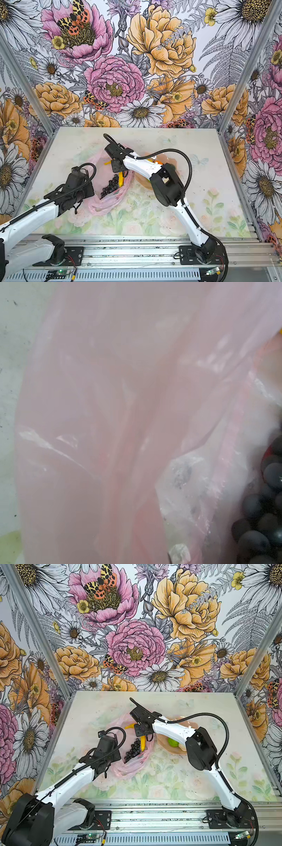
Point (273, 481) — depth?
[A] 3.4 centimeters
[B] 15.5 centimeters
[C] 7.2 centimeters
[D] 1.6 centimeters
[B] 15.5 centimeters
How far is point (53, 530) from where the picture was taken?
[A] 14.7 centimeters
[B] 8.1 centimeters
[A] 14.7 centimeters
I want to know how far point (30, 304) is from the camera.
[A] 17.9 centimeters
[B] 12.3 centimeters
[A] 17.9 centimeters
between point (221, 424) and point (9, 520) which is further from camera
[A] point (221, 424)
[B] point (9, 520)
[A] point (221, 424)
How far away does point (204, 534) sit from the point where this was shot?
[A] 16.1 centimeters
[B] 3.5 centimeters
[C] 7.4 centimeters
[A] 16.1 centimeters
